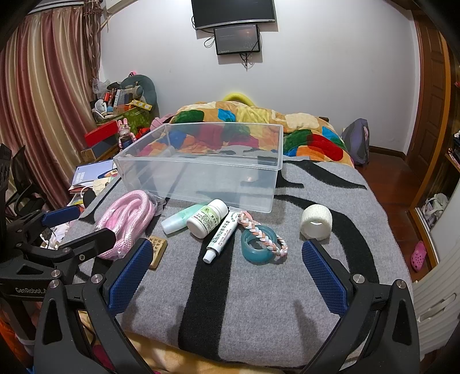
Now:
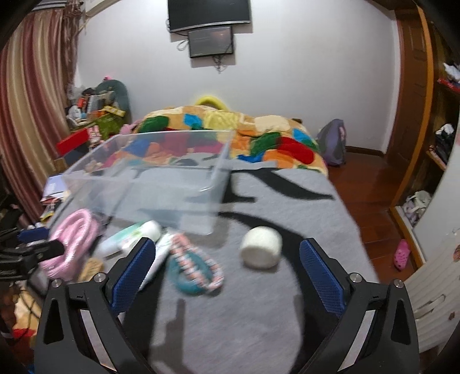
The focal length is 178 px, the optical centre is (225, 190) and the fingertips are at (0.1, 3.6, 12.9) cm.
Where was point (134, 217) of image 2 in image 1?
[193, 198]
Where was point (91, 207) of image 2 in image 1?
[144, 189]
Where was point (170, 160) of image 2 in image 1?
[208, 152]
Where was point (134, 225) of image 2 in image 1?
[197, 204]
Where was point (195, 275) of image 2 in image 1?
[268, 243]
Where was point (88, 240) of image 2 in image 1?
[146, 219]
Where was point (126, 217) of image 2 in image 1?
[184, 198]
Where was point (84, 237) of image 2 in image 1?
[142, 216]
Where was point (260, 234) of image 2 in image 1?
[318, 209]
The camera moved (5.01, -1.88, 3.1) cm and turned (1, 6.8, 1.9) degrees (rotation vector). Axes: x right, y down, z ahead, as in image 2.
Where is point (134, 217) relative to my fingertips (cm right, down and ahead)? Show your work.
Same point in image 1: (193, 198)
Lens distortion: too large to triangulate
Depth ≈ 21.5 cm
Right of the camera ≈ -12.2 cm
Down from the camera ≈ 3.5 cm
Offset = (right, down, depth) − fingertips = (-12.2, 3.5, 21.5) − (0.1, 3.6, 12.9) = (-12.3, -0.1, 8.6) cm
Between the fingers? no
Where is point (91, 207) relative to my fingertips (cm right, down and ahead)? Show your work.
Same point in image 1: (144, 189)
Lens distortion: too large to triangulate
Depth ≈ 23.1 cm
Right of the camera ≈ -22.0 cm
Down from the camera ≈ 2.7 cm
Offset = (right, down, depth) − fingertips = (-22.0, 2.7, 23.1) − (0.1, 3.6, 12.9) = (-22.1, -0.9, 10.2) cm
Between the fingers? no
